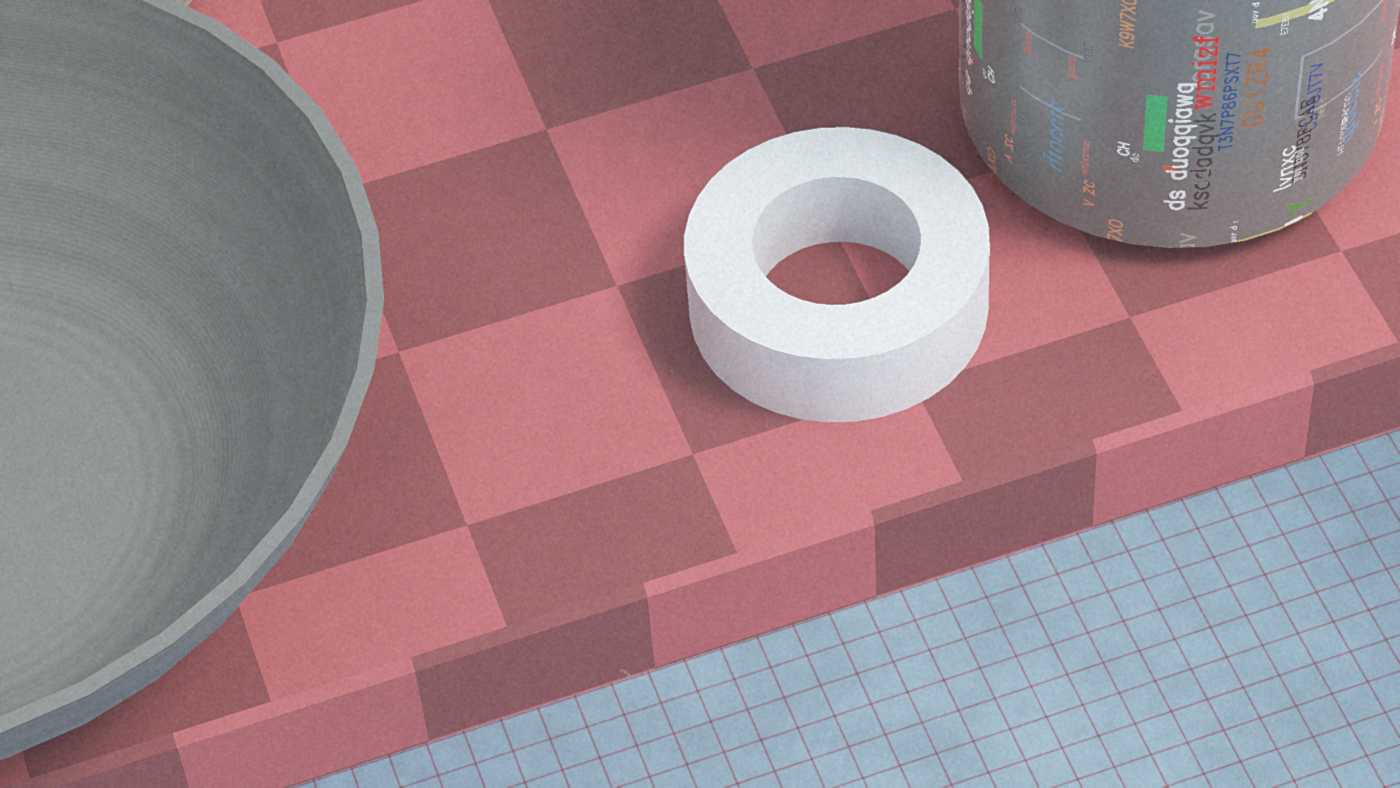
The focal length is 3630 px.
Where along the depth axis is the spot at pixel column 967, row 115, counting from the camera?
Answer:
71.6 centimetres.
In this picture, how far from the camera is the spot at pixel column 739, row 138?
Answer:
72.9 centimetres.
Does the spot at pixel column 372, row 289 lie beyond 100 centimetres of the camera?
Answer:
No.
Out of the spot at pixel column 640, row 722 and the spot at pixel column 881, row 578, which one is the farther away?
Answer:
The spot at pixel column 640, row 722.
